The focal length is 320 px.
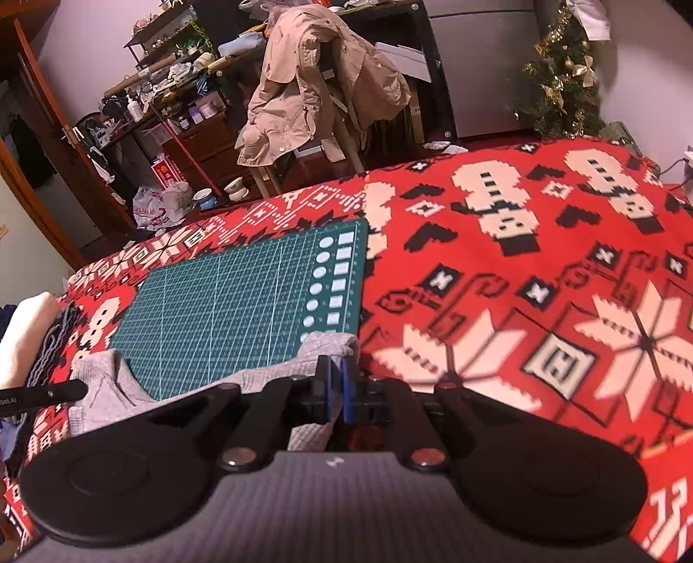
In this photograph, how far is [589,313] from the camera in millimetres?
145

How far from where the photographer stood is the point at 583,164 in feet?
0.757

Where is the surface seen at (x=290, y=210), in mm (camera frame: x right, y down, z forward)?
(-49, -84, 354)

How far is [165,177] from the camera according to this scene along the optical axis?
5.969 feet

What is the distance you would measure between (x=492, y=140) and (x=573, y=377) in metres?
1.436

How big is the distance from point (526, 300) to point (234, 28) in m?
1.642

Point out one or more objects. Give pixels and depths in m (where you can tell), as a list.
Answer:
- beige coat (312, 95): 0.771 m
- garment (259, 376)

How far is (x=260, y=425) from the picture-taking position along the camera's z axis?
67 mm

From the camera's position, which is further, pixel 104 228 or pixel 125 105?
pixel 104 228

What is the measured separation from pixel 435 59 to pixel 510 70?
331 mm

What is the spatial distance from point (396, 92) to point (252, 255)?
884mm

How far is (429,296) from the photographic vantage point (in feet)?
0.667

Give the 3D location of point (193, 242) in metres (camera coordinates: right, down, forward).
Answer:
(-0.185, -0.056, 0.396)

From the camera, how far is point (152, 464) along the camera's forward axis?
45mm

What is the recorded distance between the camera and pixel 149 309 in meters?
0.318

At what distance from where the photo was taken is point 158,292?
335 mm

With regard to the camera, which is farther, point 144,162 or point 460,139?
point 144,162

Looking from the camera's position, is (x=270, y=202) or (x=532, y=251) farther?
(x=270, y=202)
